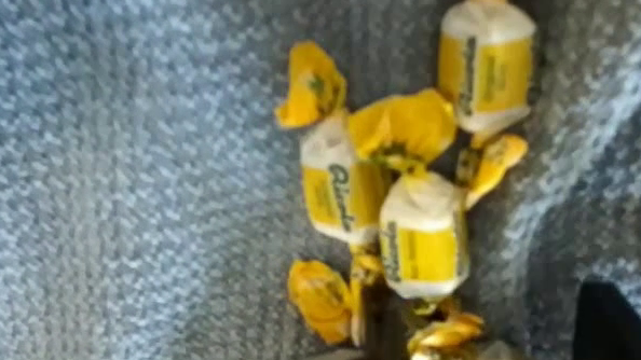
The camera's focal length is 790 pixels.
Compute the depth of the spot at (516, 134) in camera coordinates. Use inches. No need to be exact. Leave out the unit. 6
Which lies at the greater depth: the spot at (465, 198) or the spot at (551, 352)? spot at (551, 352)
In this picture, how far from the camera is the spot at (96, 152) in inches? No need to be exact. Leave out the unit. 7
